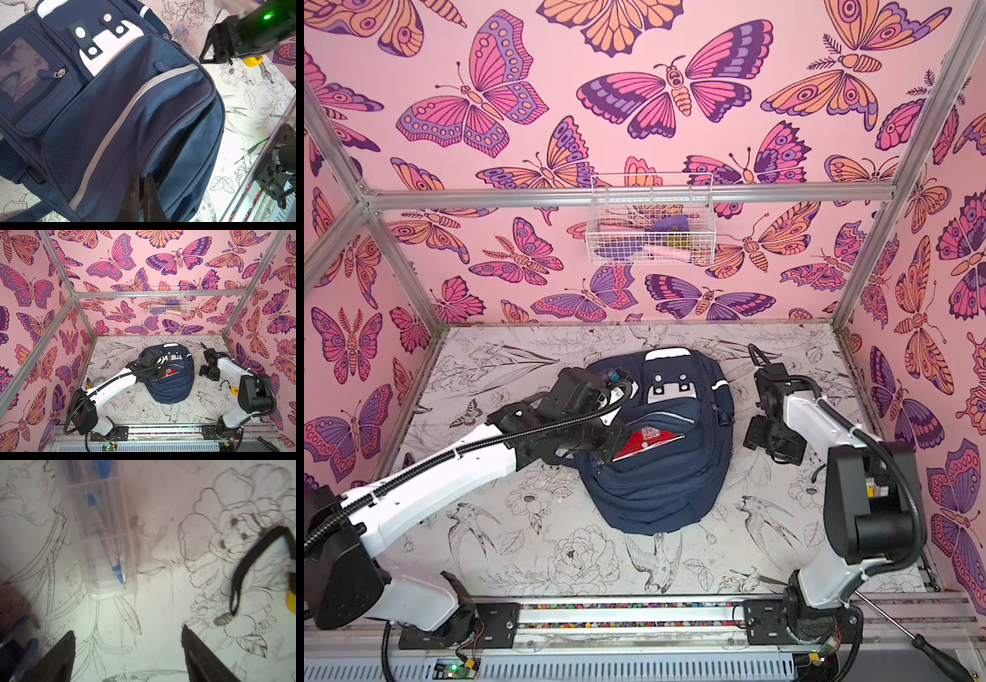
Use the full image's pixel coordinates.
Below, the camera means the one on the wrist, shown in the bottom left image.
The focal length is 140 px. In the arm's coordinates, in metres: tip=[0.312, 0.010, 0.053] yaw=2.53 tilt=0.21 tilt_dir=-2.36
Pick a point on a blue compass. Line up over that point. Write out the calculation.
Blue compass: at (98, 461)
Spot straight below the gripper: (125, 601)
Error right in the image ≈ -0.017 m
Error up in the image ≈ 0.104 m
Image right, in the arm's axes = (cos(yaw), sin(yaw)) = (cos(2.53), sin(2.53)) = (-0.819, 0.574)
Image up, in the arm's axes = (-sin(yaw), cos(yaw)) = (-0.574, -0.819)
Move = error right × image right + error up × image up = -0.017 × (-0.819, 0.574) + 0.104 × (-0.574, -0.819) = (-0.046, -0.095) m
New position = tip + move = (0.312, 0.010) + (-0.046, -0.095) = (0.266, -0.085) m
Distance to move = √((-0.046)² + (-0.095)²) = 0.106 m
Lined up before the move (within 0.02 m)? 0.106 ≥ 0.02, so no
